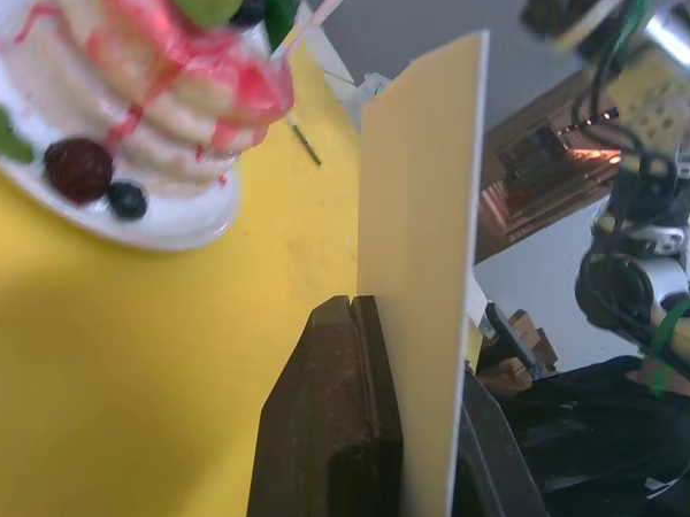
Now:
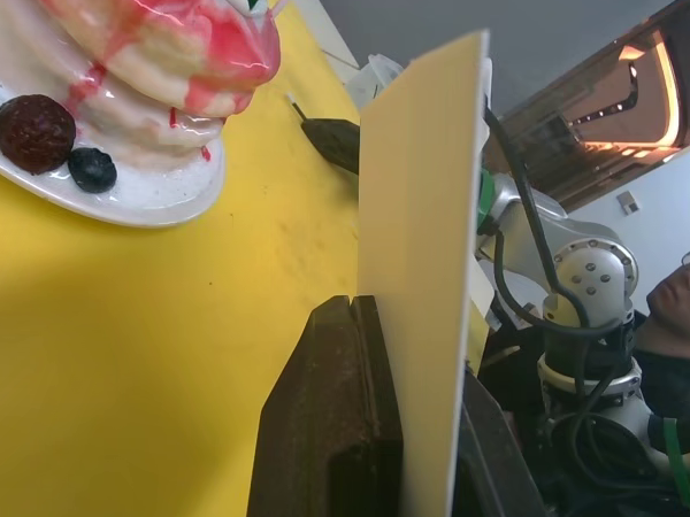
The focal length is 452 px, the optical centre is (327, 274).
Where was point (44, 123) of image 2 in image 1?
[88, 163]
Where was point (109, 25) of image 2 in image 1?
[148, 77]
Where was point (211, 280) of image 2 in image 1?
[227, 298]
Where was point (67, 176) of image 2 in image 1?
[104, 208]
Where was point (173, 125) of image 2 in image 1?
[198, 159]
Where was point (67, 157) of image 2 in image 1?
[105, 191]
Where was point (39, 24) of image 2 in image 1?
[85, 74]
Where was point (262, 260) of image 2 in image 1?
[272, 277]
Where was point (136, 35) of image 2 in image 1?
[171, 84]
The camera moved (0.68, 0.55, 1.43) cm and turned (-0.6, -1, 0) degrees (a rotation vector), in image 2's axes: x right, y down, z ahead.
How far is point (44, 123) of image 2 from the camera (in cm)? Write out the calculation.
Match in image 1: (88, 163)
Lens distortion: small
Corrected for the turn = (88, 163) rotated by (0.6, 1, 0) degrees = (97, 159)
Disparity in x = 97 - 44 = 53 px
Pixels from centre = 97 - 327 = -230 px
Depth = (focal length * move right - pixels from centre * move ahead) / disparity = (452 * 0.68 - (-230) * 1.43) / 53 = (307.36 - (-328.9)) / 53 = 636.26 / 53 = 12.0 cm
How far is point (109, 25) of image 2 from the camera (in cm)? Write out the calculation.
Match in image 1: (148, 77)
Lens distortion: small
Corrected for the turn = (148, 77) rotated by (0.6, 1, 0) degrees = (156, 73)
Disparity in y = 73 - 25 = 48 px
Pixels from centre = 73 - 274 = -201 px
Depth = (focal length * move down - pixels from centre * move ahead) / disparity = (452 * 0.55 - (-201) * 1.43) / 48 = (248.6 - (-287.43)) / 48 = 536.03 / 48 = 11.2 cm
